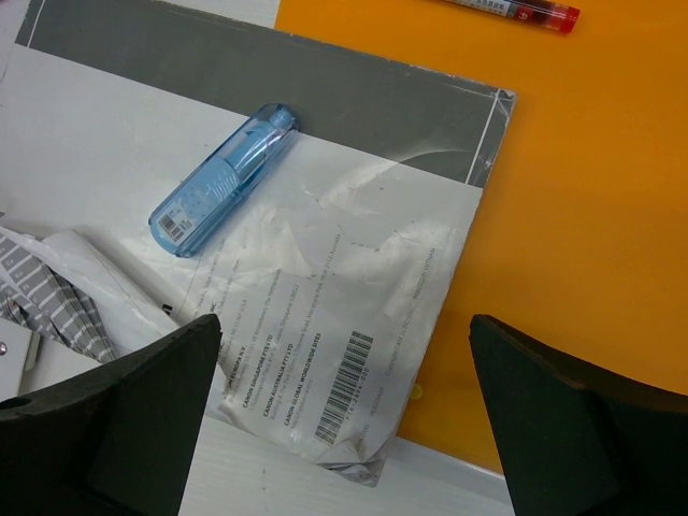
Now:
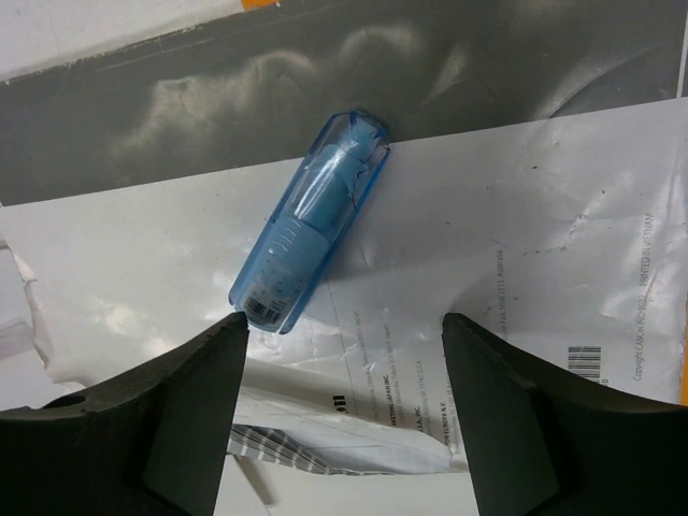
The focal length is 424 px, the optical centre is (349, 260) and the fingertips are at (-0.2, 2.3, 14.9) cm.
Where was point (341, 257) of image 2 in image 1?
[243, 200]
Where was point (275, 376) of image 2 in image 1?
[131, 267]
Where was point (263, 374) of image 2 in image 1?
[123, 260]
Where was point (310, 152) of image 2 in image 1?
[252, 116]
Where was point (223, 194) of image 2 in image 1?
[188, 115]
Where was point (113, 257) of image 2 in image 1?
[80, 119]
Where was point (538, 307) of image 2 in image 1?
[345, 288]
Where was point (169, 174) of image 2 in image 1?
[158, 84]
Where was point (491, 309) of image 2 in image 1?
[315, 276]
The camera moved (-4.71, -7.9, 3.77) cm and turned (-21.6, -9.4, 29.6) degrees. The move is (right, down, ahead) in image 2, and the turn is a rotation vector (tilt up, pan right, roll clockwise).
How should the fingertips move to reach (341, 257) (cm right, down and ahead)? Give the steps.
Match in image 1: (243, 200)
Lens distortion: small
Without the rotation = (243, 200) rotated by (21.6, 9.4, -29.6) degrees = (246, 82)
Shift in y = 82 - 257 = -175 px
Pixels from centre = 82 - 260 = -178 px
Depth = (focal length × move down - pixels from centre × move ahead) / shift = (424 × (-7.9) - (-178) × 3.77) / (-175) = (-3349.6 - (-671.06)) / (-175) = -2678.54 / (-175) = 15.3 cm
Right of the camera = (x - centre x) × depth / focal length = (341 - 349) × 15.3 / 424 = -0.3 cm
Down from the camera = (y - centre y) × depth / focal length = (257 - 260) × 15.3 / 424 = -0.1 cm
From the fingertips = (right, down, depth) - fingertips = (-0.3, -0.1, 15.3) - (-0.2, 2.3, 14.9) = (-0.1, -2.4, 0.4) cm
Would the fingertips close on that exact spot? no
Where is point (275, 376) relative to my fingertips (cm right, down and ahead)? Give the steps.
Match in image 1: (131, 267)
Lens distortion: small
Without the rotation = (131, 267) rotated by (21.6, 9.4, -29.6) degrees = (198, 201)
Shift in y = 201 - 376 = -175 px
Pixels from centre = 201 - 260 = -59 px
Depth = (focal length × move down - pixels from centre × move ahead) / shift = (424 × (-7.9) - (-59) × 3.77) / (-175) = (-3349.6 - (-222.43)) / (-175) = -3127.17 / (-175) = 17.9 cm
Right of the camera = (x - centre x) × depth / focal length = (275 - 349) × 17.9 / 424 = -3.1 cm
Down from the camera = (y - centre y) × depth / focal length = (376 - 260) × 17.9 / 424 = 4.9 cm
From the fingertips = (right, down, depth) - fingertips = (-3.1, 4.9, 17.9) - (-0.2, 2.3, 14.9) = (-2.9, 2.6, 3.0) cm
Would the fingertips close on that exact spot? no
